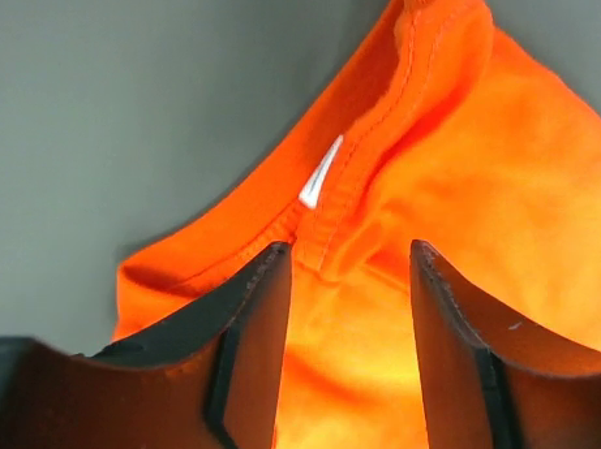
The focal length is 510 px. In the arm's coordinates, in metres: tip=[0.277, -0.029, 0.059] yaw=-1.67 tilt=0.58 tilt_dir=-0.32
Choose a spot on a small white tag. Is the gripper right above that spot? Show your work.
Small white tag: at (322, 175)
Where the gripper would land: (337, 217)
Offset right in the image ≈ -0.004 m
Offset up in the image ≈ 0.015 m
Image right, in the arm's axes = (cos(yaw), sin(yaw)) = (cos(-1.67), sin(-1.67)) = (-0.099, -0.995)
Image up, in the arm's axes = (-sin(yaw), cos(yaw)) = (0.995, -0.099)
Move = offset right × image right + offset up × image up = -0.004 × (-0.099, -0.995) + 0.015 × (0.995, -0.099) = (0.015, 0.002) m
New position = tip + move = (0.277, -0.029) + (0.015, 0.002) = (0.292, -0.027) m
Distance to move = √(0.015² + 0.002²) = 0.015 m
Lined up (within 0.02 m)? 0.015 < 0.02, so yes
